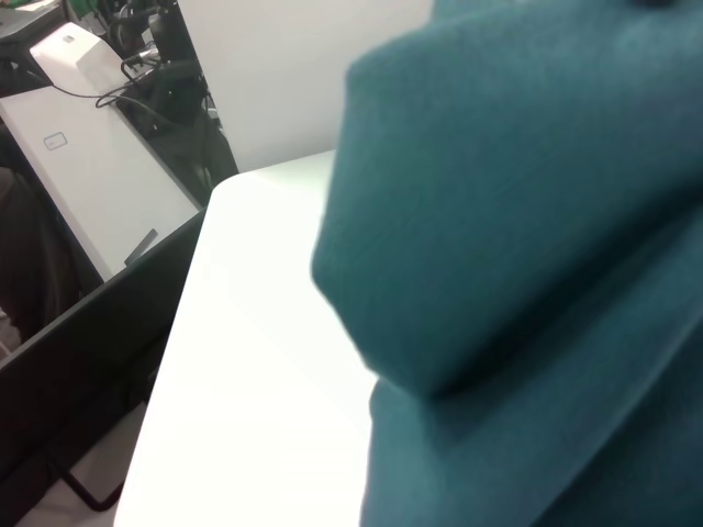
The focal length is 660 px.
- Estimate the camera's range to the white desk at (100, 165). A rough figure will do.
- The depth is 49 inches.
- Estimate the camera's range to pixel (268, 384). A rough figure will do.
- The depth is 14 inches.
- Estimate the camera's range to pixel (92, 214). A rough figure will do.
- The depth is 49 inches.
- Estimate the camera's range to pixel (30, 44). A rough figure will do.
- The depth is 47 inches.
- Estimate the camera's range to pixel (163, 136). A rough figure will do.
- The depth is 52 inches.
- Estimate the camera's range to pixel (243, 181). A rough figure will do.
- The depth is 24 inches.
